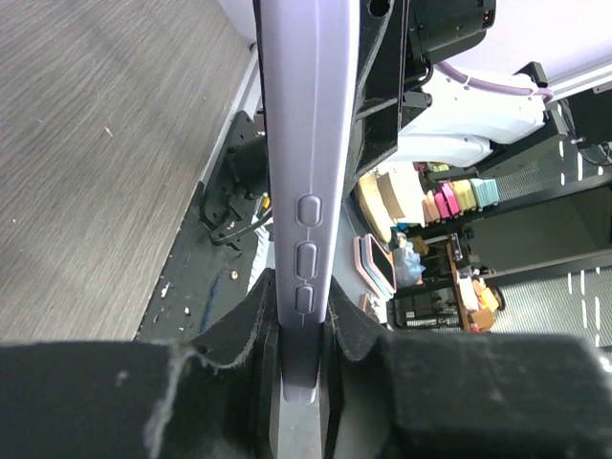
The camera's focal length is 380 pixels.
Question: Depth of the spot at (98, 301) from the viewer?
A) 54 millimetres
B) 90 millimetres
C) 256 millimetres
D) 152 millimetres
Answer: C)

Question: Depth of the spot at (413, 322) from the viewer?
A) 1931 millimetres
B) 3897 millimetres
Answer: B)

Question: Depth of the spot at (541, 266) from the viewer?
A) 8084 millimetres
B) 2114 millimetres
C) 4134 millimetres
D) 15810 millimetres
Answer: C)

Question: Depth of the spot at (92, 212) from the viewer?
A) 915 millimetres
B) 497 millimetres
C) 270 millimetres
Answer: C)

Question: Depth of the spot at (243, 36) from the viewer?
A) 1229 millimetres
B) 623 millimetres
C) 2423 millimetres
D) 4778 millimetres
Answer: B)

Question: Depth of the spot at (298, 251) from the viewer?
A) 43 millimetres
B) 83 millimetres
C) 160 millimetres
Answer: B)

